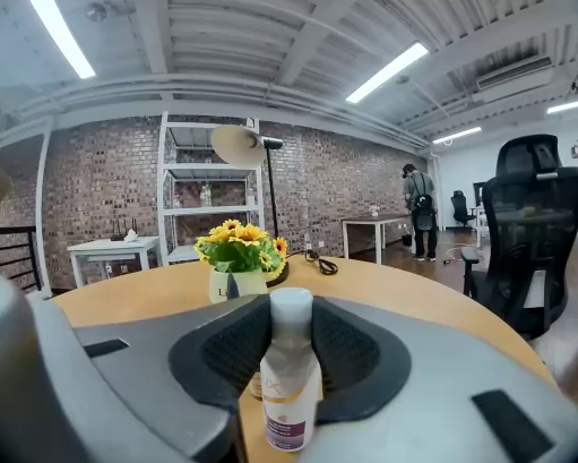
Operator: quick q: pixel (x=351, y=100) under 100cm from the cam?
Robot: no
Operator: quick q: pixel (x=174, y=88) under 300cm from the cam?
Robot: yes
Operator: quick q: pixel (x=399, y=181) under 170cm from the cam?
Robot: no
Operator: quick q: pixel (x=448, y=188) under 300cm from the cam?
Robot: no
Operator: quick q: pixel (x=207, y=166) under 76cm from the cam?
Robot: no
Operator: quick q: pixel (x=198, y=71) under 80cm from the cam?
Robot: no
